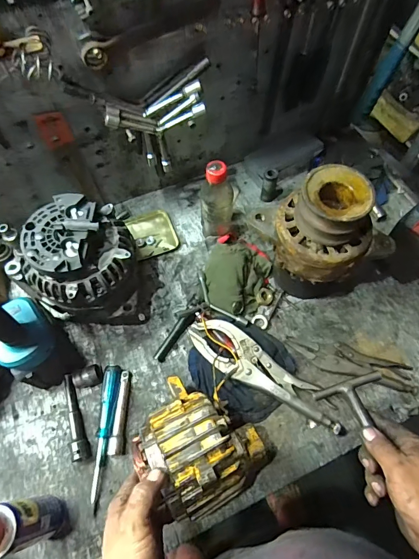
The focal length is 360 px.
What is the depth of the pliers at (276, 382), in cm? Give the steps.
Opposite edges: (193, 323), (341, 434)
Real size across the view ≈ 28.7 cm
Size in pixels = sqrt((341 - 193)^2 + (434 - 323)^2) = 185 px
Distance = focal length * real size / size in pixels = 360 * 28.7 / 185 = 55.8 cm
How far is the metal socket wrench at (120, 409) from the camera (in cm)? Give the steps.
Opposite edges: (129, 371), (115, 456)
Real size across the view ≈ 13.0 cm
Size in pixels = sqrt((129 - 115)^2 + (456 - 371)^2) = 86 px
Distance = focal length * real size / size in pixels = 360 * 13.0 / 86 = 54.4 cm
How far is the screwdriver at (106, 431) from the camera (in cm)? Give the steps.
Opposite edges: (113, 365), (93, 513)
Real size across the view ≈ 22.1 cm
Size in pixels = sqrt((113 - 93)^2 + (513 - 365)^2) = 149 px
Distance = focal length * real size / size in pixels = 360 * 22.1 / 149 = 53.4 cm
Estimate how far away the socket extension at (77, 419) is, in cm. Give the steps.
Opposite edges: (72, 376), (80, 462)
Real size across the view ≈ 13.1 cm
Size in pixels = sqrt((80 - 72)^2 + (462 - 376)^2) = 86 px
Distance = focal length * real size / size in pixels = 360 * 13.1 / 86 = 54.8 cm
